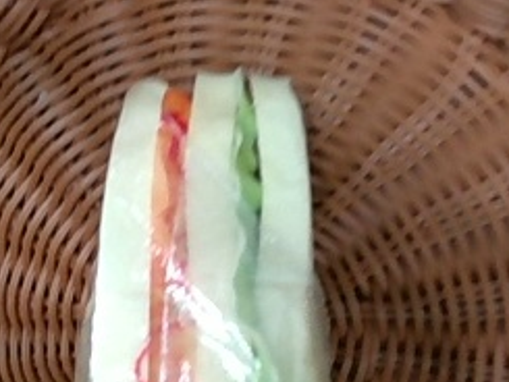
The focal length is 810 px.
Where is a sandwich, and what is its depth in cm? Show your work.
Location: (198, 368)
Endpoints: (88, 340), (324, 347)
Apparent size = sqrt((324 - 88)^2 + (347 - 340)^2) = 236 px
Real size ≈ 5.3 cm
Depth = focal length * real size / apparent size = 810 * 5.3 / 236 = 18.2 cm
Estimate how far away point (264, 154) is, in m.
0.21
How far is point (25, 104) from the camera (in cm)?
25.9
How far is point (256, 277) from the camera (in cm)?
18.6
